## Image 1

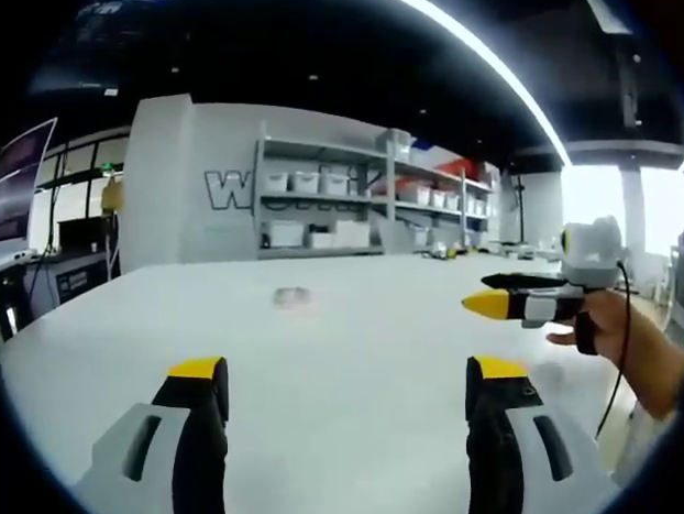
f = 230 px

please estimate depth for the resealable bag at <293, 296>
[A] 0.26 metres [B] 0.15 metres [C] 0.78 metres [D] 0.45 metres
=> D
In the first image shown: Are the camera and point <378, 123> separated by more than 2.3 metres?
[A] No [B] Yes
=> B
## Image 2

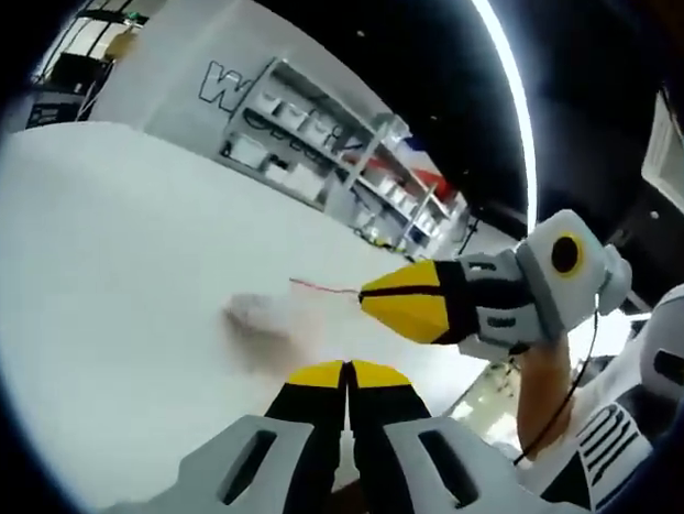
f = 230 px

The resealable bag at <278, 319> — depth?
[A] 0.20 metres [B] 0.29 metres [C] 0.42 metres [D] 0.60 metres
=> A
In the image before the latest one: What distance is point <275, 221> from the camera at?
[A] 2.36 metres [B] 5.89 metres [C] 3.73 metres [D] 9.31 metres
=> A
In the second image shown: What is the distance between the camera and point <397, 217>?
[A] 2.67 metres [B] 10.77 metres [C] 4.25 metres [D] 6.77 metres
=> C
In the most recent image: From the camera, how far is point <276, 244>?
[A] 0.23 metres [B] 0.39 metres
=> B
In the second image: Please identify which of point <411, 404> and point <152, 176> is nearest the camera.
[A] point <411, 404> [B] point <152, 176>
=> A
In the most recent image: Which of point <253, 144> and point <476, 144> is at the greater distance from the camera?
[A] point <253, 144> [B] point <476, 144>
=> B
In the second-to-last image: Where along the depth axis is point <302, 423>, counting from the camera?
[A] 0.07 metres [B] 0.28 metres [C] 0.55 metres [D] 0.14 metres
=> D
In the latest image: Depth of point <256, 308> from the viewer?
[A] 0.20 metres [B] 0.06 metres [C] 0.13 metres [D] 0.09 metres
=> A
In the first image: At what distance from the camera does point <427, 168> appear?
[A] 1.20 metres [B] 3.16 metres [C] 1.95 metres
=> B
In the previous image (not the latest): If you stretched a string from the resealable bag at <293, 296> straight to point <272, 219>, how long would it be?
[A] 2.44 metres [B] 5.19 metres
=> A
